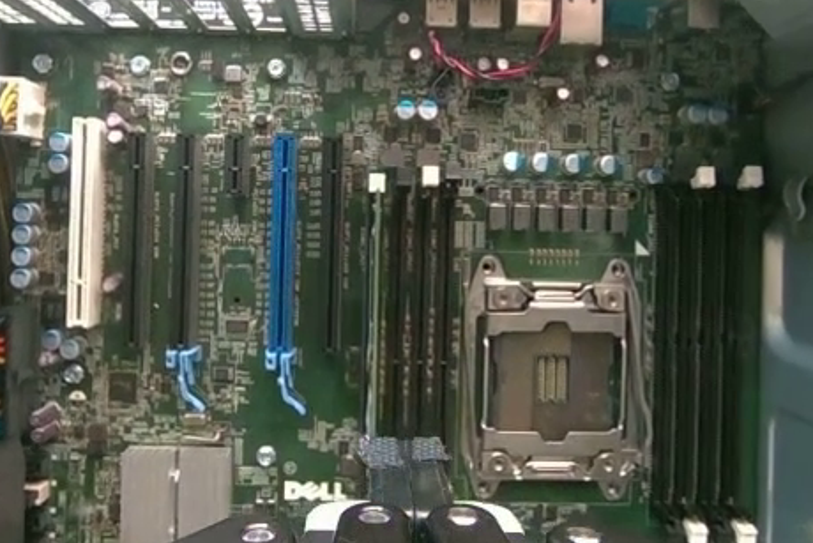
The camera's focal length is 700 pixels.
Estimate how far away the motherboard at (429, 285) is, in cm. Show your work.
Real size ≈ 26.5 cm
Opposite edges: (40, 310), (655, 272)
Apparent size = √((655 − 40)² + (310 − 272)²) = 616 px
Depth = focal length × real size ÷ apparent size = 700 × 26.5 ÷ 616 = 30.1 cm
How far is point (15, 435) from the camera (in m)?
0.27
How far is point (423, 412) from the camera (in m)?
0.30
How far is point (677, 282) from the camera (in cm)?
30.2
